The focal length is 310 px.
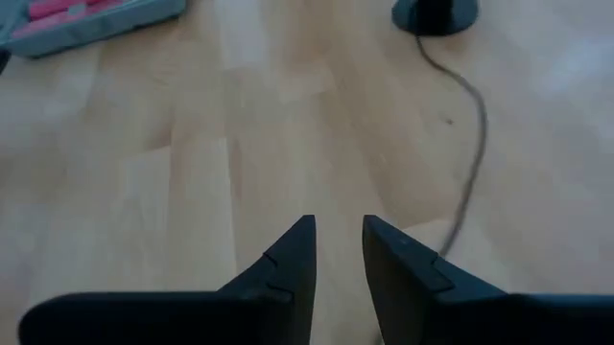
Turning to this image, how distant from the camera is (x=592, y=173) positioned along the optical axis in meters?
0.167

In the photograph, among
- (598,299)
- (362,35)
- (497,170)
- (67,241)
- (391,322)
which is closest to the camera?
(598,299)

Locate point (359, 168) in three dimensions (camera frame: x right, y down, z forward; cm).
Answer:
(3.1, -0.3, 19.4)

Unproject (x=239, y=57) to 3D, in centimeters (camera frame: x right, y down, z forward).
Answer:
(-6.3, -10.3, 27.5)

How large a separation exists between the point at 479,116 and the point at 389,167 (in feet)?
0.225

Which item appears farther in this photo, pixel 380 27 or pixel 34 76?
pixel 34 76

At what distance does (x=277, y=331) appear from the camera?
0.043 metres

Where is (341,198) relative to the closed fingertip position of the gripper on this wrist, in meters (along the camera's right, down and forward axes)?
(0.008, -0.003, 0.077)

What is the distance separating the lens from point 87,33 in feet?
1.062

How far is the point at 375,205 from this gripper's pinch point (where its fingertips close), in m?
0.076

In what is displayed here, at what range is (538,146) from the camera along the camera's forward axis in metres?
0.181

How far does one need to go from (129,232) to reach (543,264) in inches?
9.21

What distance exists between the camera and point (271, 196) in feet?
0.638

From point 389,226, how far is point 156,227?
160mm

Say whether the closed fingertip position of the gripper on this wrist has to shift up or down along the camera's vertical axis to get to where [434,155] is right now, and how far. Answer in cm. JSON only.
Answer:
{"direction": "up", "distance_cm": 2.9}

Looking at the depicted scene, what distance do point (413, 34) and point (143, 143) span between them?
231 millimetres

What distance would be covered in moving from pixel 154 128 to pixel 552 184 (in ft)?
0.884

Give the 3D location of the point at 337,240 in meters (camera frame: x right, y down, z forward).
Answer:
(0.015, 0.037, 0.173)

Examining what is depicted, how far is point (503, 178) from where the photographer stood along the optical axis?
0.574 ft

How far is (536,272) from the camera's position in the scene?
0.148 m

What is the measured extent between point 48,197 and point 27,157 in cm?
5.8

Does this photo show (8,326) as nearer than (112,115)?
Yes

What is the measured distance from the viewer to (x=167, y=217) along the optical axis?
0.655 feet

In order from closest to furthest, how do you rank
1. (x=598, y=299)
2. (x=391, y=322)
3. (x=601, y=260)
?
(x=598, y=299) → (x=391, y=322) → (x=601, y=260)

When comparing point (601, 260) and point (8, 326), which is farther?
point (8, 326)

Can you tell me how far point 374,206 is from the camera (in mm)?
180

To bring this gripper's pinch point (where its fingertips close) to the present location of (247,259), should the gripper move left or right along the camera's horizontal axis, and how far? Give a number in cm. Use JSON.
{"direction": "left", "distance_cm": 4.6}
